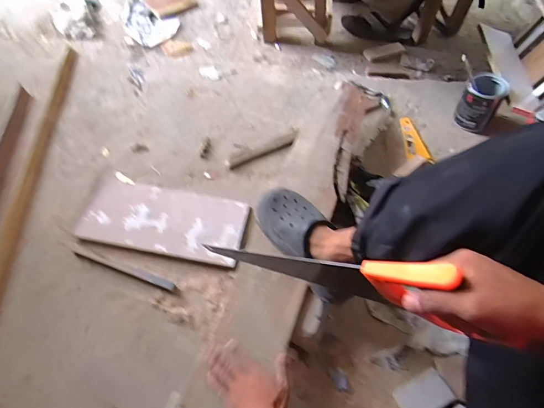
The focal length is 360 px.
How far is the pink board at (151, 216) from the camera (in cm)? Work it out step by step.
Edge pixels: (86, 207), (243, 238)
Real size ≈ 39.4 cm
Size in pixels = √((243 - 86)² + (238 - 207)²) = 160 px
Depth = focal length · real size / size in pixels = 360 · 39.4 / 160 = 88.7 cm
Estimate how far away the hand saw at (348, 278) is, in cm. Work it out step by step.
Edge pixels: (209, 251), (459, 272)
Real size ≈ 33.0 cm
Size in pixels = √((459 - 209)² + (272 - 251)²) = 251 px
Depth = focal length · real size / size in pixels = 360 · 33.0 / 251 = 47.3 cm
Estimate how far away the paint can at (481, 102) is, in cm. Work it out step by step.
Edge pixels: (497, 75), (462, 128)
Real size ≈ 19.2 cm
Size in pixels = √((497 - 462)² + (128 - 75)²) = 64 px
Depth = focal length · real size / size in pixels = 360 · 19.2 / 64 = 108.0 cm
